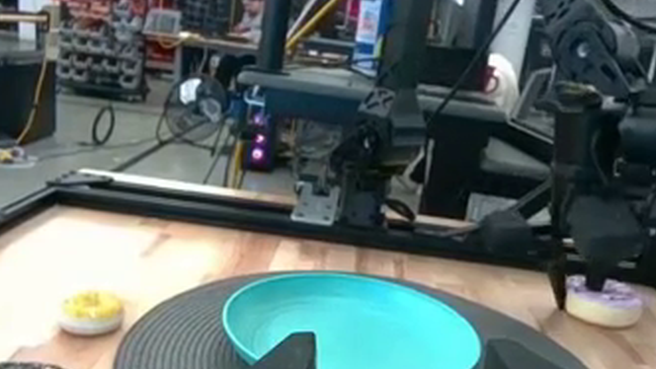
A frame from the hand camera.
Operator: If I'm looking through this camera, how far away is the spot at (356, 322)?
Robot: about 22.1 inches
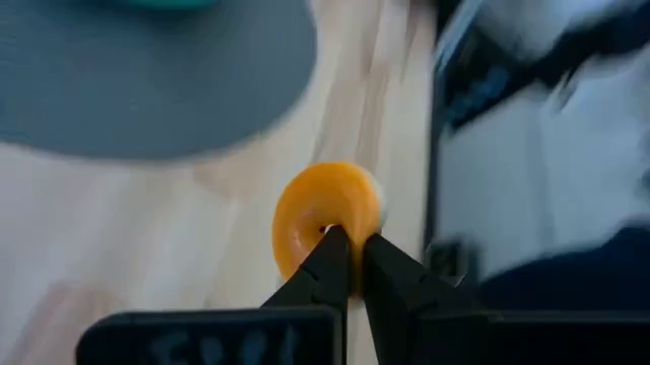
Operator: If I'm looking through this camera, how far away is the spot at (78, 134)?
Robot: about 9.1 inches
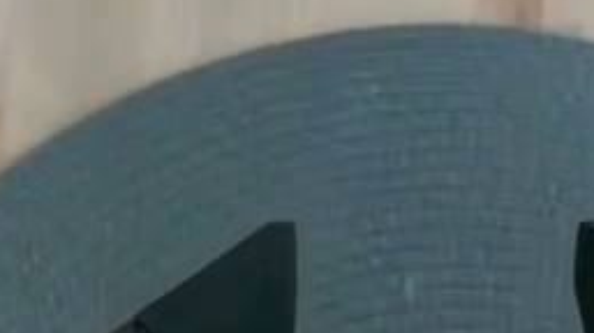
Operator: If I'm looking through this camera, how far away is the spot at (75, 158)?
Robot: about 8.3 inches
